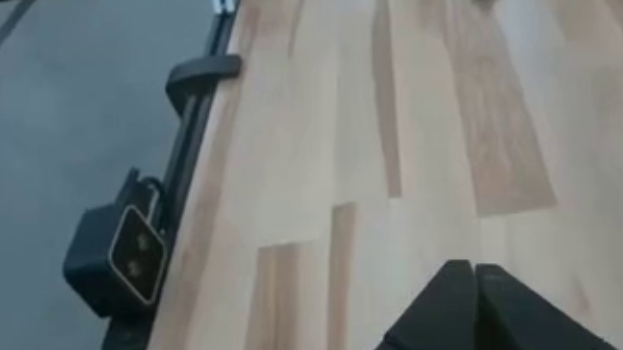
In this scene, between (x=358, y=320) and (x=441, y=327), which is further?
(x=358, y=320)

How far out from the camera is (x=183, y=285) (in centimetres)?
37.5

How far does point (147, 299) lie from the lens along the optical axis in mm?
353

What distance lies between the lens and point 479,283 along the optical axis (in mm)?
92

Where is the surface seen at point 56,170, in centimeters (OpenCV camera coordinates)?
(-75.6, -1.4, 203.4)

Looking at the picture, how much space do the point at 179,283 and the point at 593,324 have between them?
0.230 meters

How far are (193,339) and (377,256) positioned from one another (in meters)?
0.108

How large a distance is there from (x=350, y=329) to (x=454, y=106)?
0.604ft

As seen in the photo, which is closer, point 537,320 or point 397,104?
point 537,320

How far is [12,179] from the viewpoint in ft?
6.720

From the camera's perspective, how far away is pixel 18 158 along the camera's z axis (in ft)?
6.982

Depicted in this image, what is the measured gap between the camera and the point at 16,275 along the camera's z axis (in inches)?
68.43

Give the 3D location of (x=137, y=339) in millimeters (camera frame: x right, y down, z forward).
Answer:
(-91, 88, 352)

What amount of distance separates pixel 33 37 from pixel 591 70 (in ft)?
8.878

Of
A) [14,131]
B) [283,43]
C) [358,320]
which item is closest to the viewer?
[358,320]

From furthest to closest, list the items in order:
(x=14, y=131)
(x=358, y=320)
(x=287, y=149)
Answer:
1. (x=14, y=131)
2. (x=287, y=149)
3. (x=358, y=320)

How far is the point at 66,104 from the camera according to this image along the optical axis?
229.2cm

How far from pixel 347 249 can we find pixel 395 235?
0.095 feet

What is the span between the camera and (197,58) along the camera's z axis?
1.780ft

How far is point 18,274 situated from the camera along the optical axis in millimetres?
1736

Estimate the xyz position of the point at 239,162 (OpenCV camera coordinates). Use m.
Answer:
(-0.047, -0.009, 0.443)

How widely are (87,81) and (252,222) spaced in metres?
2.150

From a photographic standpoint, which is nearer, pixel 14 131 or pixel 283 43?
pixel 283 43
